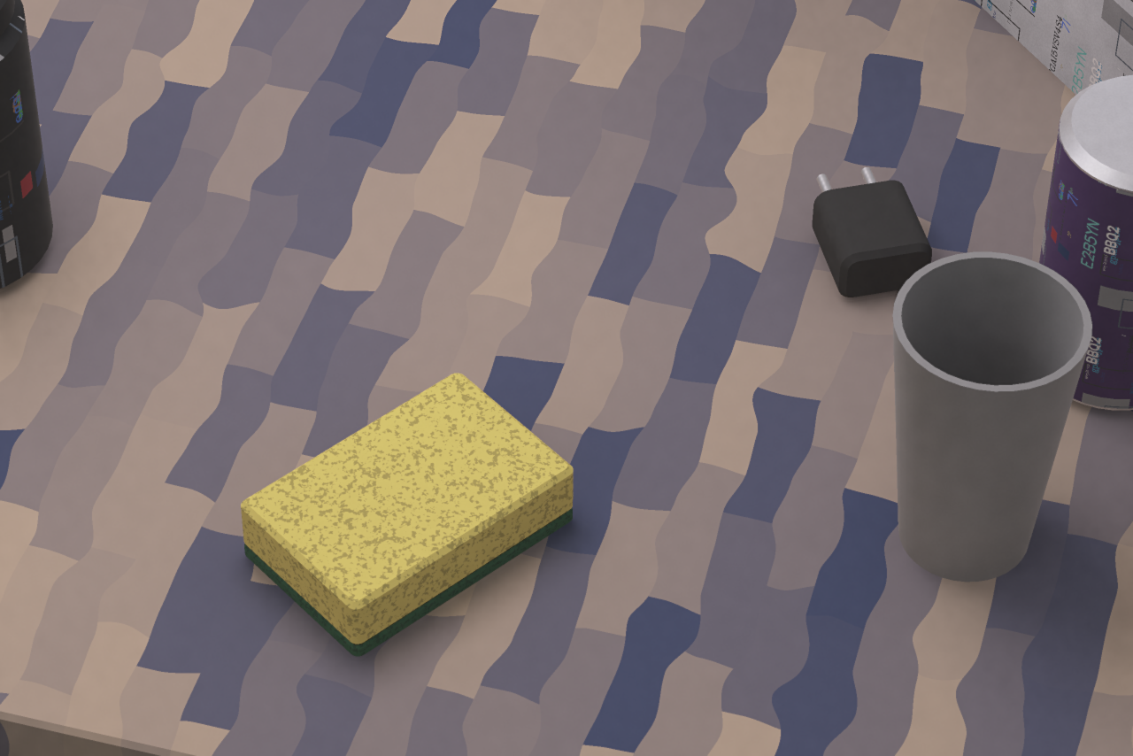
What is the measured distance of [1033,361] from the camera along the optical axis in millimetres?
1271

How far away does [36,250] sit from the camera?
139.4 cm

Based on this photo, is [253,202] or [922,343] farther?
[253,202]

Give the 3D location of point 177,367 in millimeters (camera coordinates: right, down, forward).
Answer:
(-153, -4, 1366)

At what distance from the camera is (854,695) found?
1.253 m

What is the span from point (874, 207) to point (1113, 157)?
0.478ft

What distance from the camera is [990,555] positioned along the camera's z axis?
1.280 m

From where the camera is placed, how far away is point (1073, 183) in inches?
50.60

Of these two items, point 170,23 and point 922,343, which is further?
point 170,23

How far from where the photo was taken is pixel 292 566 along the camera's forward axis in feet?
4.155

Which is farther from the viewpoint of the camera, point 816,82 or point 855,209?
point 816,82

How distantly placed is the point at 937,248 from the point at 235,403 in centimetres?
29.5

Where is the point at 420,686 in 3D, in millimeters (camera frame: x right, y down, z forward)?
(-53, 111, 1254)

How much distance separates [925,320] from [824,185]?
0.175 metres

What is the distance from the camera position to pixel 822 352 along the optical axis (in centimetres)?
137.5

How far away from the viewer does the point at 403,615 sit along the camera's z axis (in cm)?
126.6

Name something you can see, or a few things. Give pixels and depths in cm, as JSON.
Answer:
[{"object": "cup", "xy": [977, 430], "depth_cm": 122.2}]

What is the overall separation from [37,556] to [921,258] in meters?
0.369
